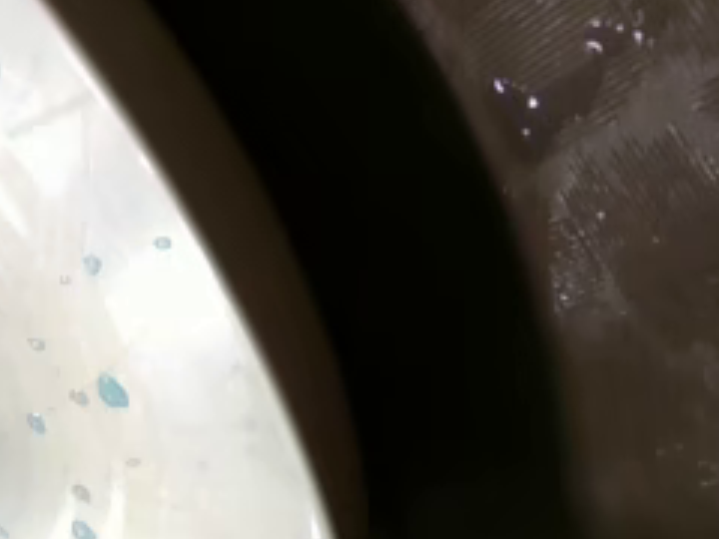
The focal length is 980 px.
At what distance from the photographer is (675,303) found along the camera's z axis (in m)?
0.07

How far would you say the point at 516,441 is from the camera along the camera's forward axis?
0.285 ft

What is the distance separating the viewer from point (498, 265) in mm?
80

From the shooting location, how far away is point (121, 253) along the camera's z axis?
0.09m

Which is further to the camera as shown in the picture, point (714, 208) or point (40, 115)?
point (40, 115)

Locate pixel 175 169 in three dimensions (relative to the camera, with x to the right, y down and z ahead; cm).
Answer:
(-1.4, -0.8, 7.6)

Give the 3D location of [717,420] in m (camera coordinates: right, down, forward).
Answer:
(0.028, 0.012, 0.075)

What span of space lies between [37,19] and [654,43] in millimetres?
53

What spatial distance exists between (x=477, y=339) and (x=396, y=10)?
0.095 feet

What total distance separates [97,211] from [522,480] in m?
0.05

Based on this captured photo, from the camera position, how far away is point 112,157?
89mm

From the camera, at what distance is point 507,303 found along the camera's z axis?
0.08 meters

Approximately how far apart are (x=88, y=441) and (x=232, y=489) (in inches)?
0.84

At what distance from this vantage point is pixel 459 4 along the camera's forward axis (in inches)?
2.80

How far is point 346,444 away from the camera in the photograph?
8.7 centimetres

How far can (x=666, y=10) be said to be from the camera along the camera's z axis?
0.06 m

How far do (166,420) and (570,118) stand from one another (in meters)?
0.06

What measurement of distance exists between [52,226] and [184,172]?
0.089ft

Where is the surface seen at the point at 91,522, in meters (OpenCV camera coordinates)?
(-0.033, 0.031, 0.121)
